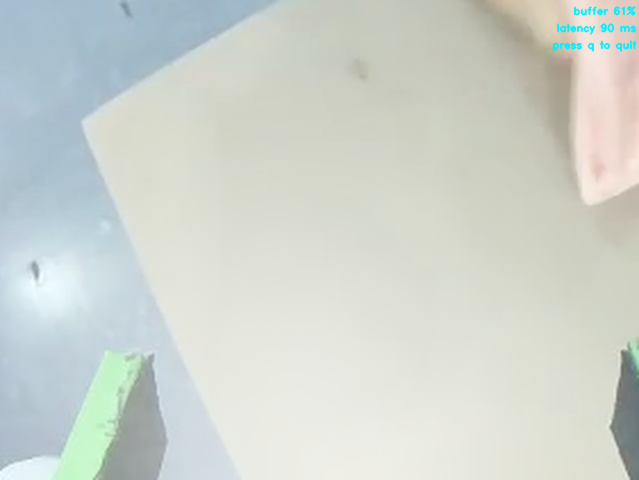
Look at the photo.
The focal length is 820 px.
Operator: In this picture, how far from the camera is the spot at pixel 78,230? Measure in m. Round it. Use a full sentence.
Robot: The camera is separated from the spot at pixel 78,230 by 1.7 m.
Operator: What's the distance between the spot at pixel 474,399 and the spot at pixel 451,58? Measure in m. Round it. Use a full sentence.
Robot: Between the spot at pixel 474,399 and the spot at pixel 451,58, the distance is 0.3 m.
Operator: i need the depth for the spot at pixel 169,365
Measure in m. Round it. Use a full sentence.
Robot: Measured from the camera, the spot at pixel 169,365 is 1.7 m away.
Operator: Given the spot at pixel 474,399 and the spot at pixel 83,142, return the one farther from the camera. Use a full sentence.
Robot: In terms of distance to the camera, between the spot at pixel 474,399 and the spot at pixel 83,142 the larger belongs to the spot at pixel 83,142.
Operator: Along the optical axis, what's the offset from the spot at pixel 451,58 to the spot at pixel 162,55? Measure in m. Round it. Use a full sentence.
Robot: In this image, the spot at pixel 162,55 is behind the spot at pixel 451,58 by roughly 1.1 m.
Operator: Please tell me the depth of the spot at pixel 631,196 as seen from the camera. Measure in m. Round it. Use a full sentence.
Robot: The camera depth at the spot at pixel 631,196 is 0.7 m.
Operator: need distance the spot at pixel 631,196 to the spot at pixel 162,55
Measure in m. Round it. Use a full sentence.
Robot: In the real scene, the spot at pixel 631,196 and the spot at pixel 162,55 are separated by 1.3 m, point to point.
